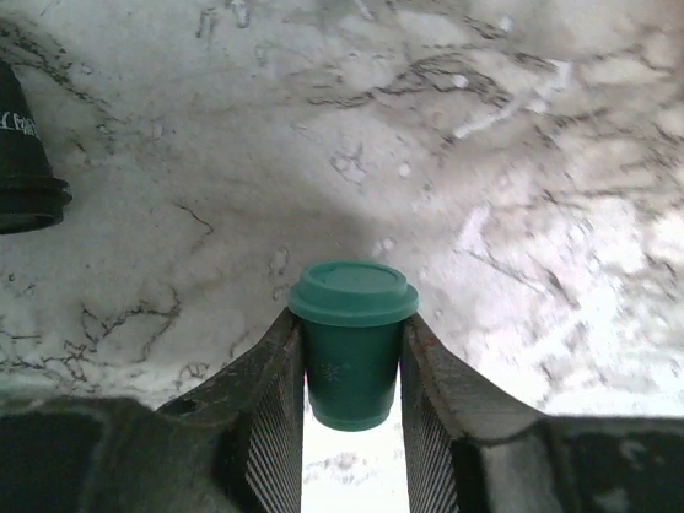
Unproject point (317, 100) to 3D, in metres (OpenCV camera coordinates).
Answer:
(-0.008, -0.049, 0.153)

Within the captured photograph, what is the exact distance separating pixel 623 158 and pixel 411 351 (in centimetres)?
11.7

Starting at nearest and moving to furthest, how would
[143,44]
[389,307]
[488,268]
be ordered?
[389,307], [143,44], [488,268]

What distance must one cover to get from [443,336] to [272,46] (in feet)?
0.36

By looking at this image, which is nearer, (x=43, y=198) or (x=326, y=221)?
(x=43, y=198)

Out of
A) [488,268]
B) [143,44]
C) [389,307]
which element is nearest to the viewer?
[389,307]

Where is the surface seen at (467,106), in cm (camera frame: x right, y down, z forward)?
(4.2, -5.0, 15.8)

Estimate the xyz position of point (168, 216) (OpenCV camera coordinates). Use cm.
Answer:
(-5.4, -1.3, 15.3)

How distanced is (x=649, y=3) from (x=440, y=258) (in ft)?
0.37

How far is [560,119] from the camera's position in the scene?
0.530 ft

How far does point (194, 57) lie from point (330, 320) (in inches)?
3.58

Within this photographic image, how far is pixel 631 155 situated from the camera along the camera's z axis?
0.17 m

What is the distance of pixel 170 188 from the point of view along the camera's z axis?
5.98 inches

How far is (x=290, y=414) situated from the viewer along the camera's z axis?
0.10m

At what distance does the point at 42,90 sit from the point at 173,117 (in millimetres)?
38

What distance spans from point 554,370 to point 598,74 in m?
0.11

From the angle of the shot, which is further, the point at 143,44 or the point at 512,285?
the point at 512,285

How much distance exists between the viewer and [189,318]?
0.16 metres

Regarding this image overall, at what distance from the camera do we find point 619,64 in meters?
0.16

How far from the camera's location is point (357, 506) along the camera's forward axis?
17.5 cm

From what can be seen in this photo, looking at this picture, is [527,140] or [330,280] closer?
[330,280]

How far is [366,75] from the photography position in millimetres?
153

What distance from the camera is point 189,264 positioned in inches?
6.14
